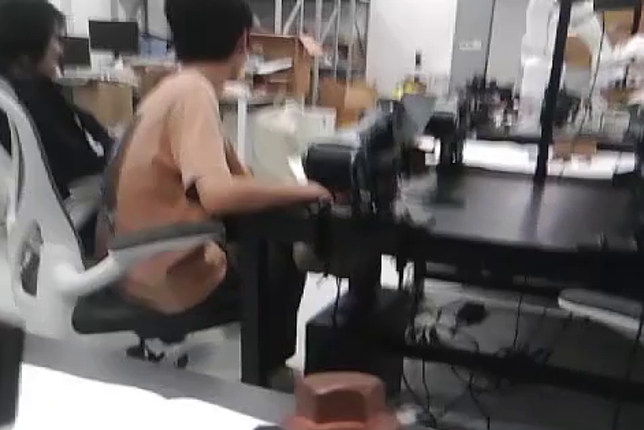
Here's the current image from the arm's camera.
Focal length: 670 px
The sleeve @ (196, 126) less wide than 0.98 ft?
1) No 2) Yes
2) Yes
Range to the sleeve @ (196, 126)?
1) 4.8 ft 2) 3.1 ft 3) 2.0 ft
1) 4.8 ft
